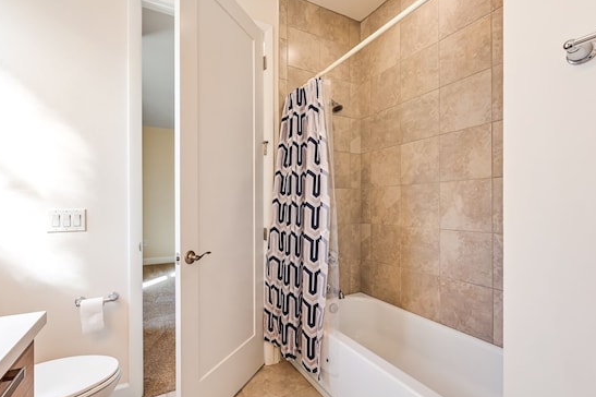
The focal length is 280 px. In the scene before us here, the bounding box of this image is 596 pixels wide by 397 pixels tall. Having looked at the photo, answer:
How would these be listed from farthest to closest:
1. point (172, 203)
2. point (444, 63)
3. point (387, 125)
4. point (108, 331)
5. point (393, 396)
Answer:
point (172, 203), point (387, 125), point (444, 63), point (108, 331), point (393, 396)

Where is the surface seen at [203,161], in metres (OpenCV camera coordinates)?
(-0.47, -0.18, 1.35)

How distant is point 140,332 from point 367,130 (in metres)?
2.07

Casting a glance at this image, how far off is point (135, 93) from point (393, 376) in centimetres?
192

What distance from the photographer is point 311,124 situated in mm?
1585

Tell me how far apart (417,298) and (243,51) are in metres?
1.91

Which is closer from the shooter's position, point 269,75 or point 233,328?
point 233,328

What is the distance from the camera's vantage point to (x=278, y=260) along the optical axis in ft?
5.86

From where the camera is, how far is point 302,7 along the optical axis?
2090 mm

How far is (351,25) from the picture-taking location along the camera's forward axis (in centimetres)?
234

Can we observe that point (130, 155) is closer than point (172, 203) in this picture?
Yes

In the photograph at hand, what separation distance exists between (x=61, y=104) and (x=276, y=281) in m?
1.55

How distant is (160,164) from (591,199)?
5.65 m

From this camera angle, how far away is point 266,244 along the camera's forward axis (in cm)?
184

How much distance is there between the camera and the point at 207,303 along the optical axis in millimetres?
1364

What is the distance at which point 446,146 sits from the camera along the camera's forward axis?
66.9 inches

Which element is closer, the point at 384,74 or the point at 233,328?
the point at 233,328

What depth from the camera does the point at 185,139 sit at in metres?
1.23

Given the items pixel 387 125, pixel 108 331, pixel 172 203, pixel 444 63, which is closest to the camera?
pixel 108 331

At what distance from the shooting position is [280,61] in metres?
1.97

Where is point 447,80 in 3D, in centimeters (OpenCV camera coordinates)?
(86, -69, 170)

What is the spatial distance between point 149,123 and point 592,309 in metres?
5.78

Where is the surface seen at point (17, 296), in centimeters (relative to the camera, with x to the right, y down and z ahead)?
(-138, 48, 127)
